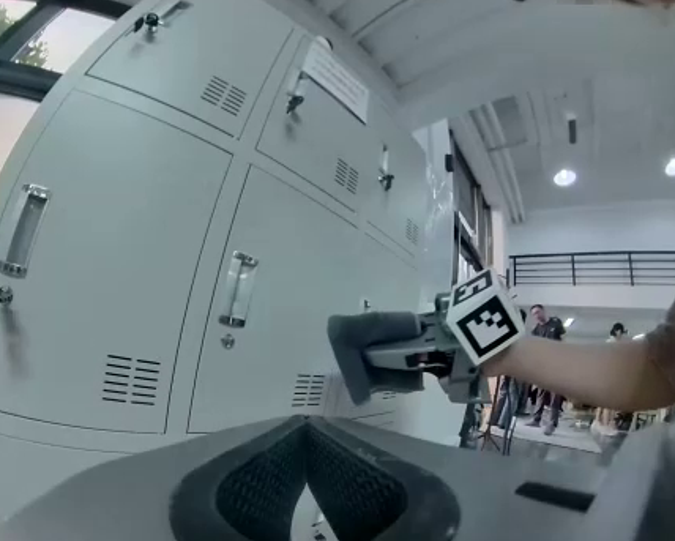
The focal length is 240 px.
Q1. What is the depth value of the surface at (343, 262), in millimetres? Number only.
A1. 483

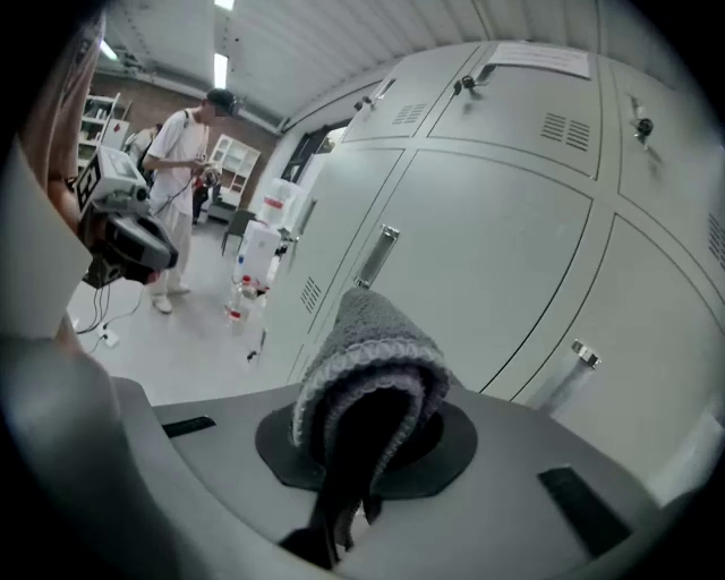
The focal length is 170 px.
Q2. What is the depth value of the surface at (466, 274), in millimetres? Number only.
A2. 179

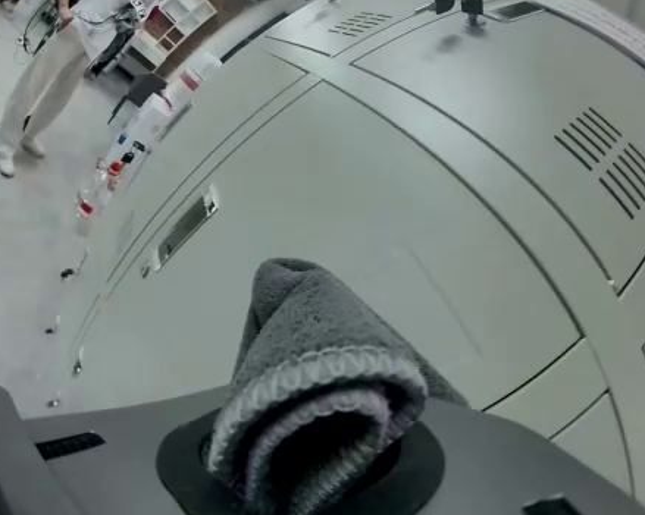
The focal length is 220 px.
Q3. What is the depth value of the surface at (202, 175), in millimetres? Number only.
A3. 210

